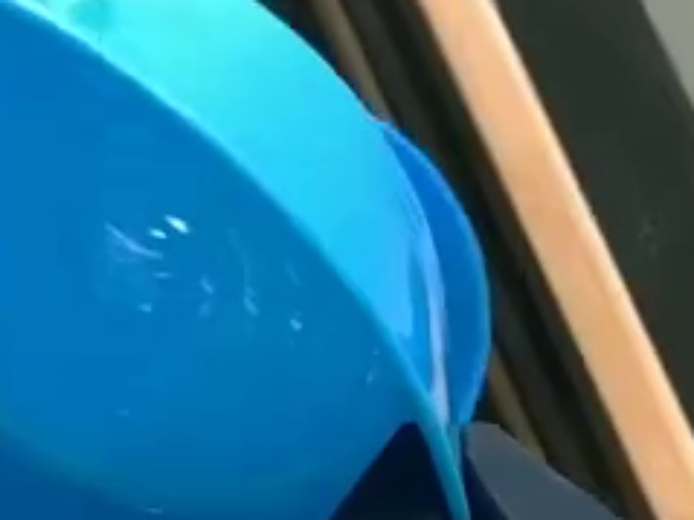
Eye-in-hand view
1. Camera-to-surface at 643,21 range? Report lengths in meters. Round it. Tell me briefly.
0.64 m.
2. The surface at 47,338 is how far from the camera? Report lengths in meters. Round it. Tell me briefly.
Maybe 0.15 m.
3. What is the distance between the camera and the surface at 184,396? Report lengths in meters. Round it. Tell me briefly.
That's 0.14 m.
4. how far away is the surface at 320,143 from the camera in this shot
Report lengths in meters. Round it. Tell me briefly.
I'd estimate 0.10 m.
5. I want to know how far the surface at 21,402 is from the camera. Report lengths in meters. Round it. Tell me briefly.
0.15 m or so.
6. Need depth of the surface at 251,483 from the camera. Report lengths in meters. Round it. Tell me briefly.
I'd say 0.15 m.
